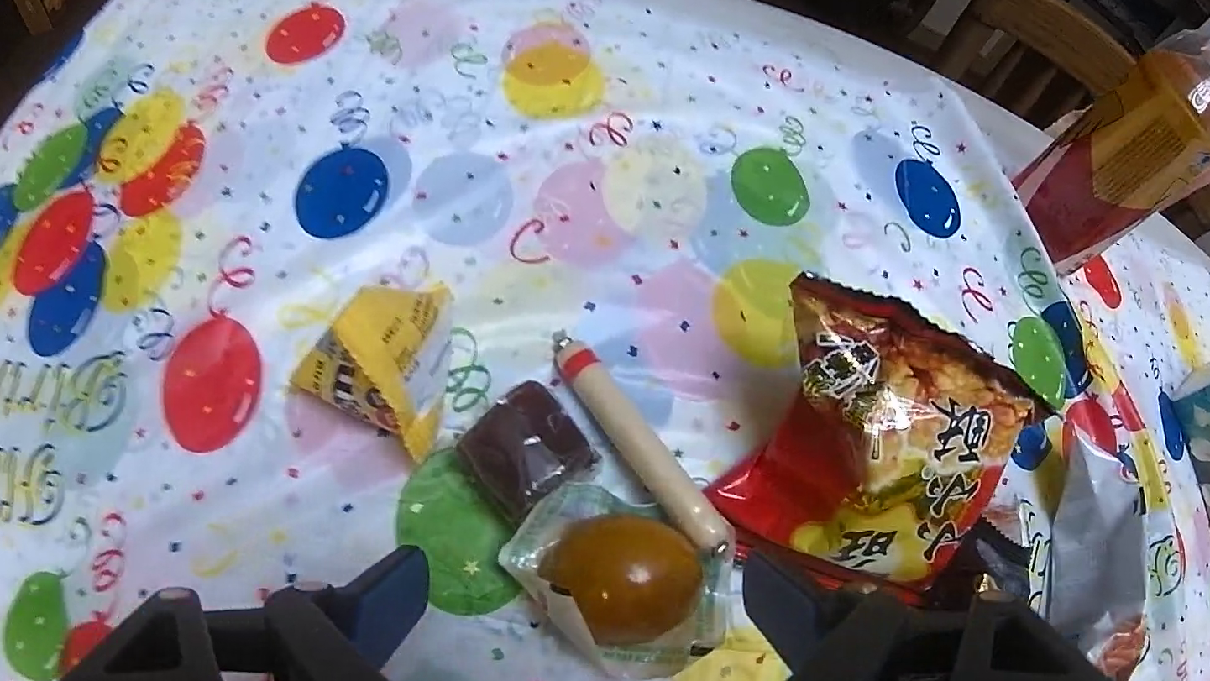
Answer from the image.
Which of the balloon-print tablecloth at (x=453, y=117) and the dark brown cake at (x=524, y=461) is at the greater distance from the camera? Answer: the balloon-print tablecloth
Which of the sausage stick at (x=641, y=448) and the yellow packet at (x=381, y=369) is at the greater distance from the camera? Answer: the sausage stick
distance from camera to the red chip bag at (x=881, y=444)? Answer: 6.3 in
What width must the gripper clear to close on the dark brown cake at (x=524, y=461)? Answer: 1.3 in
